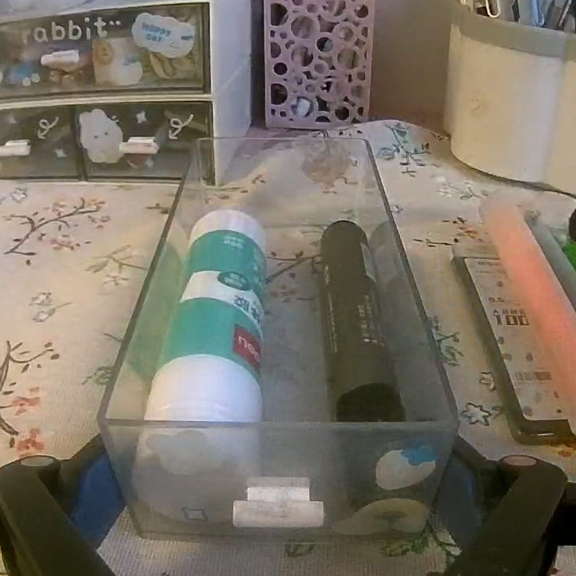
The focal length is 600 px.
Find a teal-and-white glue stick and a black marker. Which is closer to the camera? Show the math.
Teal-and-white glue stick: pixel (215, 335), depth ≈ 15.0 cm
Black marker: pixel (359, 318), depth ≈ 17.0 cm
Compare the depths: 15.0 < 17.0
Closer: teal-and-white glue stick
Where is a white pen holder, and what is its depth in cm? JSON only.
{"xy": [546, 110], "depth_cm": 27.4}
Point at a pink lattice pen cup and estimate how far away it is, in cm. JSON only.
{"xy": [319, 54], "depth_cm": 34.3}
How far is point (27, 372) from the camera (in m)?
0.18
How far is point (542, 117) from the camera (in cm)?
27.7
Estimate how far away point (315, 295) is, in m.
0.22
